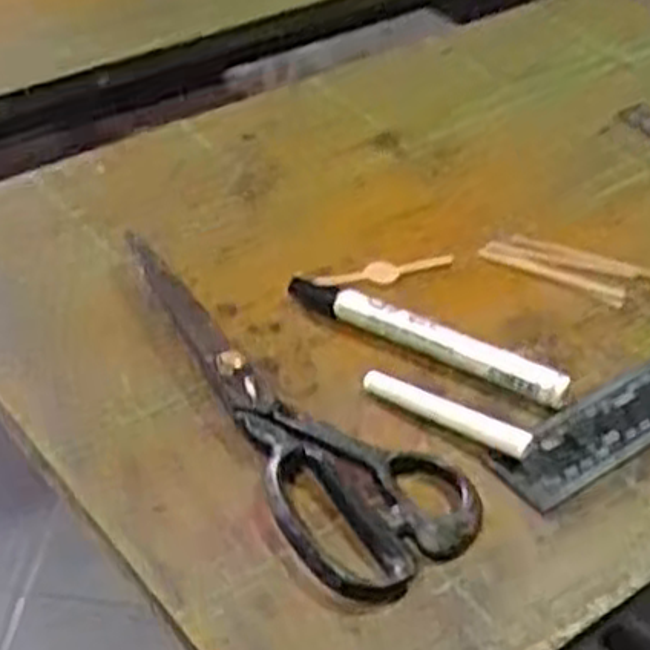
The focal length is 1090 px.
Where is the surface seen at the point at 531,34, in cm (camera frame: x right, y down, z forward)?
(15.2, -21.3, 83.5)

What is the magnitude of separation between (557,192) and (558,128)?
7.5 cm

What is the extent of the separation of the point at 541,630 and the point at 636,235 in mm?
302

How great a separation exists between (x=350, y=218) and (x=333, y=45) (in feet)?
1.171

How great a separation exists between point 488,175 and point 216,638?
37.3 cm

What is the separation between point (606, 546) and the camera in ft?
1.479

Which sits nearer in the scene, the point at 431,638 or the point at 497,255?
the point at 431,638

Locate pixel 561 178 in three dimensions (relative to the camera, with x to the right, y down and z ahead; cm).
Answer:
(14.6, -8.9, 69.0)

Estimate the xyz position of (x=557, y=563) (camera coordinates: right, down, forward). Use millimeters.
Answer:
(96, 99, 444)

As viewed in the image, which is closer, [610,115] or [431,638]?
[431,638]

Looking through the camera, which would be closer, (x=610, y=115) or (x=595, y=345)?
(x=595, y=345)

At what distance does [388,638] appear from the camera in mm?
411

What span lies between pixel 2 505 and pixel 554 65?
1.258 metres

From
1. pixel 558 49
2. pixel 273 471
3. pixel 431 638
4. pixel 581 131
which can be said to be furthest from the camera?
pixel 558 49

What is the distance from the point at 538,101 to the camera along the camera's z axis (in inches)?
29.86

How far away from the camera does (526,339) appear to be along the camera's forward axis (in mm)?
554

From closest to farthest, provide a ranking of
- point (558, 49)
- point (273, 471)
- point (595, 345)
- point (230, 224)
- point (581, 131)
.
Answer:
point (273, 471)
point (595, 345)
point (230, 224)
point (581, 131)
point (558, 49)

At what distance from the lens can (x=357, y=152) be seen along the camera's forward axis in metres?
0.688

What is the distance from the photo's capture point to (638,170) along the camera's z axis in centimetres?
70.4

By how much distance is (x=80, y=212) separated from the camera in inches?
24.05

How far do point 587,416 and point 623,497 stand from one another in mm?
47

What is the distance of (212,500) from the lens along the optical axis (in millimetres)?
464

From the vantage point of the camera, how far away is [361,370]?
528 millimetres
